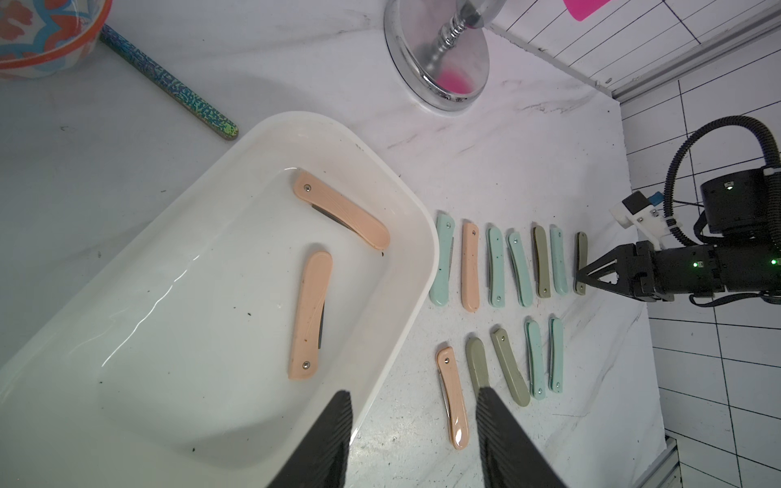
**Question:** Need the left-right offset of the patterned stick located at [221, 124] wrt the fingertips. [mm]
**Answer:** The lateral move that lines the hand up with the patterned stick located at [221, 124] is 142 mm to the left.

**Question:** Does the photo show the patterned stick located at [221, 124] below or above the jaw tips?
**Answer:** In the photo, the patterned stick located at [221, 124] is above the jaw tips.

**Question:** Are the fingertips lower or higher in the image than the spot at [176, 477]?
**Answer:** The fingertips are higher in the image.

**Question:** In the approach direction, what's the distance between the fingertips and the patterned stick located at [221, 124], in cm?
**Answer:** The along-axis distance from the fingertips to the patterned stick located at [221, 124] works out to 16.8 cm.

